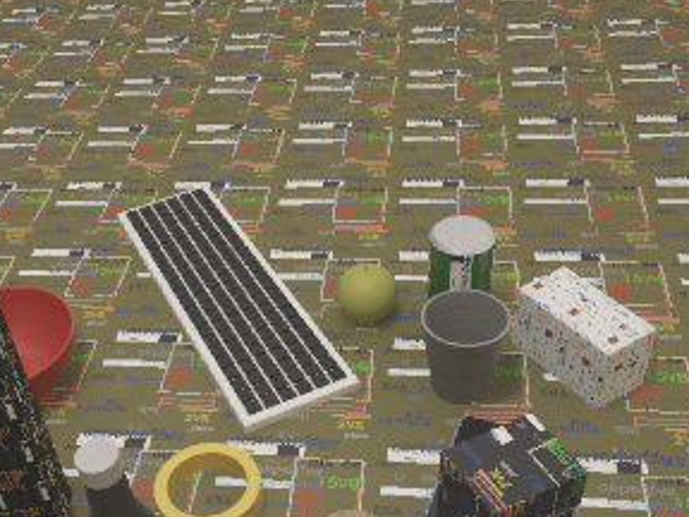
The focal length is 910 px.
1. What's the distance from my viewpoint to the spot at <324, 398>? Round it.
Seen from the camera, the spot at <324, 398> lies at a depth of 92 cm.
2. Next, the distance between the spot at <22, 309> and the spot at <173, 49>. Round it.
Between the spot at <22, 309> and the spot at <173, 49>, the distance is 75 cm.
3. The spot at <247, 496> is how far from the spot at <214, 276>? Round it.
Straight-line distance, the spot at <214, 276> to the spot at <247, 496>: 34 cm.
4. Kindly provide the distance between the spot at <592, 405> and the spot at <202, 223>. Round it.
The distance from the spot at <592, 405> to the spot at <202, 223> is 53 cm.
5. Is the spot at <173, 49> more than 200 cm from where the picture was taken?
nope
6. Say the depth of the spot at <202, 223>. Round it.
From the lens, the spot at <202, 223> is about 116 cm away.
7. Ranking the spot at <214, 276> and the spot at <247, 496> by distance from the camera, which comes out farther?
From the camera's viewpoint, the farther of the spot at <214, 276> and the spot at <247, 496> is the spot at <214, 276>.
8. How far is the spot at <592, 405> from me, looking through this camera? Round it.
The z-distance from the camera to the spot at <592, 405> is 91 cm.
